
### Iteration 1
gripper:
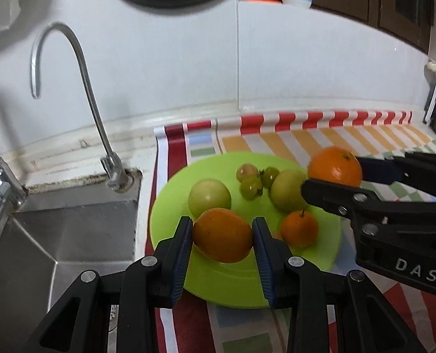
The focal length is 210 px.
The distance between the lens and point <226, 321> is 15 cm.
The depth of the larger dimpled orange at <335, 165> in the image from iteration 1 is 12 cm.
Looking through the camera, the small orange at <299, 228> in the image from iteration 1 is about 19 cm away.

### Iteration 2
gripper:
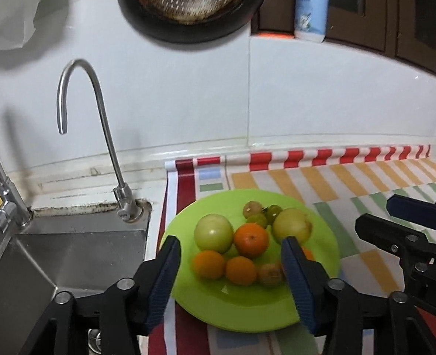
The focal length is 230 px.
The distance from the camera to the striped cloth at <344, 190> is 36 cm.
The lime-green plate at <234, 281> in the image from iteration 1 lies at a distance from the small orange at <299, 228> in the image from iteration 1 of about 8 cm.
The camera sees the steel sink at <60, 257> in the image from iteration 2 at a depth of 29 cm.
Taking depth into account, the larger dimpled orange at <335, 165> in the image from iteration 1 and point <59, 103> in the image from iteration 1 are 42 cm apart.
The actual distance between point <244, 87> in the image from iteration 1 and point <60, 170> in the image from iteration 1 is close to 39 cm.
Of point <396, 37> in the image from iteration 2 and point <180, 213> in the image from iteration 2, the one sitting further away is point <396, 37> in the image from iteration 2.
